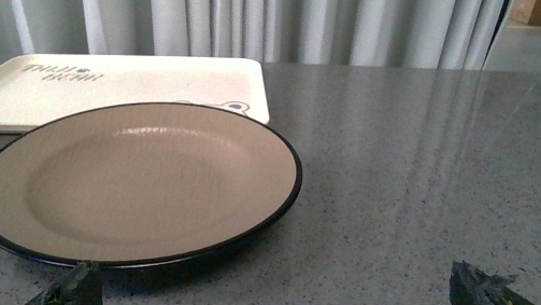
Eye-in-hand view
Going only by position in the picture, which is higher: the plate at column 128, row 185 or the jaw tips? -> The plate at column 128, row 185
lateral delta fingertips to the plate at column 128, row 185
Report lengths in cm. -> Left 9.1 cm
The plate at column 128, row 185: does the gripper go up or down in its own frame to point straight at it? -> Down
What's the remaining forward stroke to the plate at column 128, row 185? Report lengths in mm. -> Approx. 214 mm
